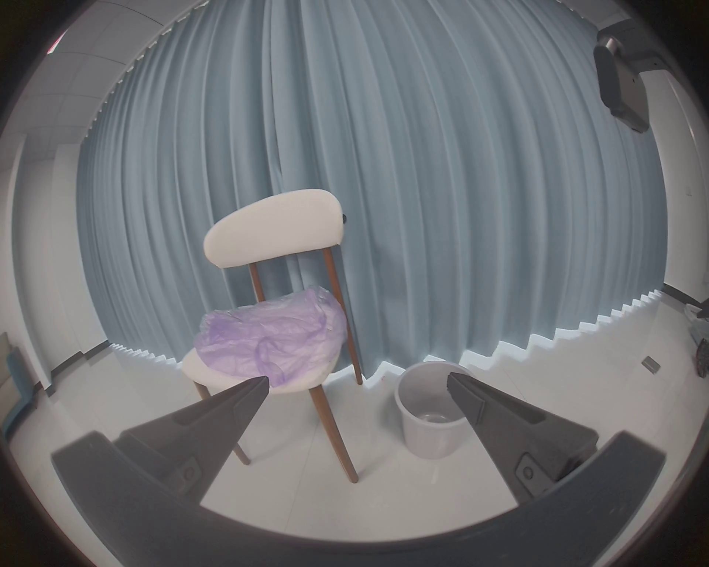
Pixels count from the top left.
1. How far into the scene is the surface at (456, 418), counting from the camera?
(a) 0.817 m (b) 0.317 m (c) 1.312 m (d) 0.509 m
(d)
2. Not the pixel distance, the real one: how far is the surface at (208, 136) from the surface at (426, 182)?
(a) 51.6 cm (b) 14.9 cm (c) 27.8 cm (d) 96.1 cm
(d)
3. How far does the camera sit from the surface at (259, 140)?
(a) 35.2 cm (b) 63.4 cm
(b)
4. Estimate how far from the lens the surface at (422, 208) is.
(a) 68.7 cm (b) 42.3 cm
(a)
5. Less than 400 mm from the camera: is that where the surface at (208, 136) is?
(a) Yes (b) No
(b)
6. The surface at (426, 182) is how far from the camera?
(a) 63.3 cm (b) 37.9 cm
(a)
